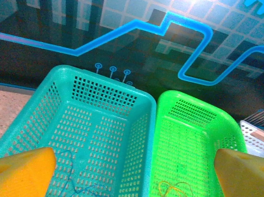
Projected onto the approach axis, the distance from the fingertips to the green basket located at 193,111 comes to 359 mm.
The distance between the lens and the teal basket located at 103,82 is 400 mm.
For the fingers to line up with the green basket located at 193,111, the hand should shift 184 mm to the right.
